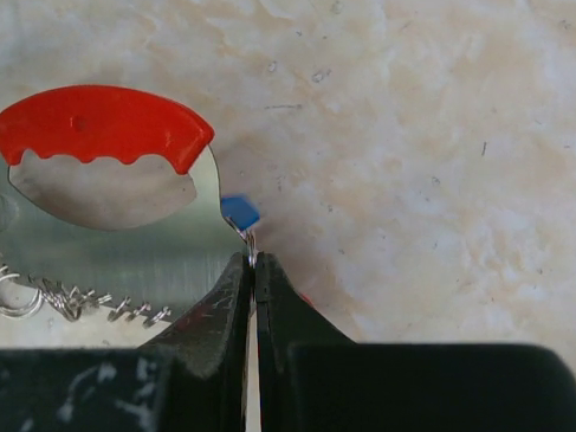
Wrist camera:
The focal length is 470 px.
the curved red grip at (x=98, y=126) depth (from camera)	0.158 meters.
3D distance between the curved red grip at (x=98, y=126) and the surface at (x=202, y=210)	0.048 meters.
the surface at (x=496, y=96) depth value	0.241 meters.
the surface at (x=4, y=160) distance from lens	0.185 meters.
